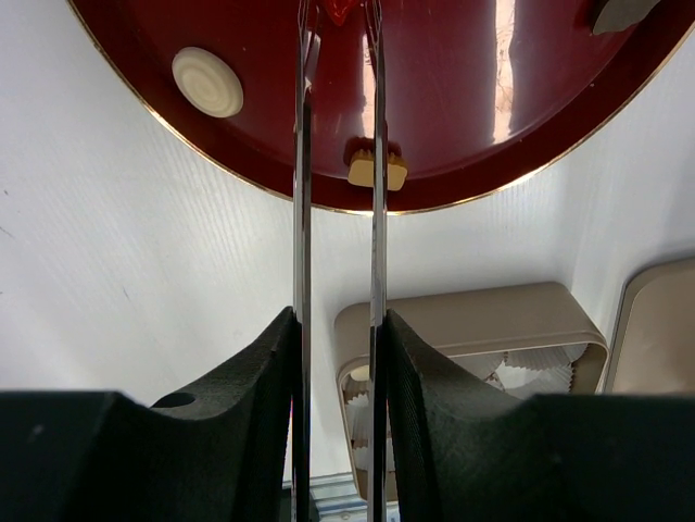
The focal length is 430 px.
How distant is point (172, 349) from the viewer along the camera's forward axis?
1.104 ft

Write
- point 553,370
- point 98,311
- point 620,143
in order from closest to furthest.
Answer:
point 620,143
point 98,311
point 553,370

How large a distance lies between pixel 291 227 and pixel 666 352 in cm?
34.1

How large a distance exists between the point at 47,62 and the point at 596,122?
28.9 cm

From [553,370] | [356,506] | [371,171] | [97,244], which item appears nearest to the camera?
[371,171]

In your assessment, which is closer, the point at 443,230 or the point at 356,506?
the point at 443,230

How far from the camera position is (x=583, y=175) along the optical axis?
0.269 metres

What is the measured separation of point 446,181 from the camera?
0.833 feet

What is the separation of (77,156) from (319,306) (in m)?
0.181

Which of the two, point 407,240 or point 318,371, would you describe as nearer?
point 407,240

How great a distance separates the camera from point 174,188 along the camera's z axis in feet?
0.853

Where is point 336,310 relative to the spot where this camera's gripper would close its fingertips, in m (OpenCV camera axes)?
(-0.006, 0.017, 0.174)

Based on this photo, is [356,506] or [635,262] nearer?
[635,262]

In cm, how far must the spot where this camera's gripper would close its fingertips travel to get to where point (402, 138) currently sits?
13.6

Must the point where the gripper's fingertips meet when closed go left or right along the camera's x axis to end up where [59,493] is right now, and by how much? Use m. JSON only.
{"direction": "left", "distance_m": 0.017}

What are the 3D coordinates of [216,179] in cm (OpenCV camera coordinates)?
(-8.0, -5.1, 25.8)

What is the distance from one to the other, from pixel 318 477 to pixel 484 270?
0.985 feet

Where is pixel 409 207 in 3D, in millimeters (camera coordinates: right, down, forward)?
(36, -33, 249)

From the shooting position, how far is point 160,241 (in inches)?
11.04

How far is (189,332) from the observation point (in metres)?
0.327

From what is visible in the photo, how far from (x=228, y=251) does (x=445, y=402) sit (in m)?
0.242

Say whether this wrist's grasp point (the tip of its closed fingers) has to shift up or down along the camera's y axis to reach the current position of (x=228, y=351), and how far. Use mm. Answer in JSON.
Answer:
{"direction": "down", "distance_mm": 53}

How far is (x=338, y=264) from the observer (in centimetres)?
29.9

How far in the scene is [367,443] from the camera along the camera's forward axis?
362 millimetres

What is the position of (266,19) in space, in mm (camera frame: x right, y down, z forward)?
(-41, -121, 209)

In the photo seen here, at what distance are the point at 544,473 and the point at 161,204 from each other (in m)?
0.272

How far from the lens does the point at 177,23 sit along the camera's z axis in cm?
20.7
